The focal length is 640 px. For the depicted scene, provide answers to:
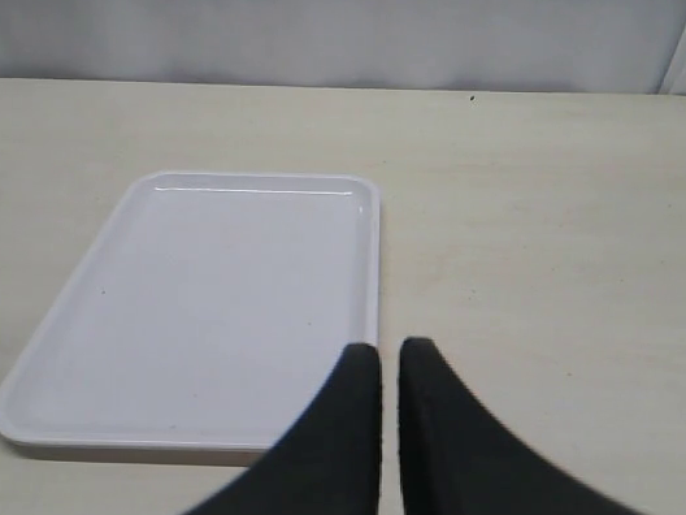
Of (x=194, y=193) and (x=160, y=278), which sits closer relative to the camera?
(x=160, y=278)

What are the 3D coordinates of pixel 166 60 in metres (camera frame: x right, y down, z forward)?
(-0.192, -0.215, 0.704)

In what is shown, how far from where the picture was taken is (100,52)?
70.4 cm

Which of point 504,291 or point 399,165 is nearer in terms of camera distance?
point 504,291

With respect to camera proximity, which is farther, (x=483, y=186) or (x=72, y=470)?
(x=483, y=186)

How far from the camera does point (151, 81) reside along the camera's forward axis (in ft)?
2.349

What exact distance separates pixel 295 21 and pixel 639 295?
1.435 ft

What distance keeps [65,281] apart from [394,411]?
240mm

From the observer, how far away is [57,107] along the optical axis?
65.8 centimetres

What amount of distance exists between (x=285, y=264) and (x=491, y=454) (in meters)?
0.380

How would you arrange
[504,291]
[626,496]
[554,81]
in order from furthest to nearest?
[554,81]
[504,291]
[626,496]

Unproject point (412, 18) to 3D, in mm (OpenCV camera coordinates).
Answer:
(72, -246, 653)

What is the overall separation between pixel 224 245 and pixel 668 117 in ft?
1.563

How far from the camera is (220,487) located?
12.49 inches

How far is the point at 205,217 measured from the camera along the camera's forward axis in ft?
1.624

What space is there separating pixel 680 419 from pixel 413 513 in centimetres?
30.6

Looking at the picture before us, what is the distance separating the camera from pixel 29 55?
71.4cm

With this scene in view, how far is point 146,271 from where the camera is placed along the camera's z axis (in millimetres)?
444

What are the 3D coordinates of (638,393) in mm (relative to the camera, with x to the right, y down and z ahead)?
(166, 76, 361)

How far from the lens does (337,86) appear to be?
27.83 inches

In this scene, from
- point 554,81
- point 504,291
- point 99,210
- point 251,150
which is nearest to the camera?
point 504,291

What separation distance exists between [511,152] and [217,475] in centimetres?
39.7

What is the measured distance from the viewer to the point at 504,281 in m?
0.438
